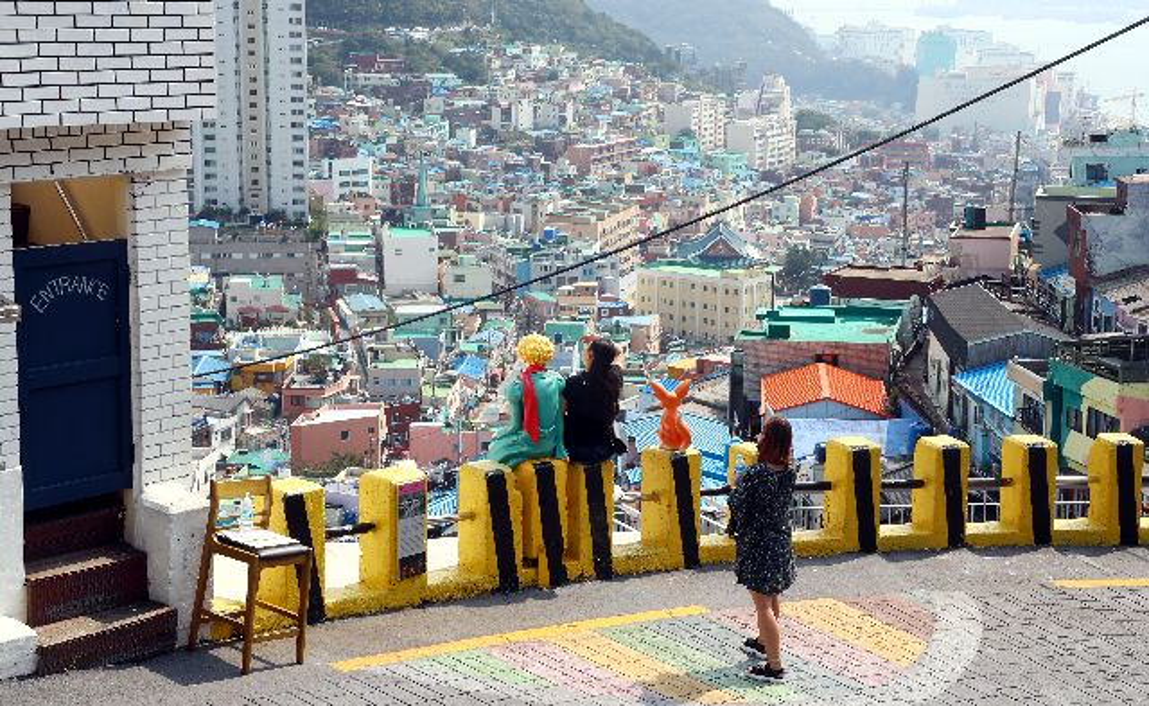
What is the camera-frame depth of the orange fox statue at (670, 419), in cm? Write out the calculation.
Edge pixels: (681, 380), (684, 451)
Physical span parallel to the image plane ~ 31.3 cm
Span in the image = sqrt((684 - 681)**2 + (451 - 380)**2) = 71 px
Focal length ~ 1960 px
Depth = focal length * physical span / span in the image = 1960 * 31.3 / 71 = 864.1 cm
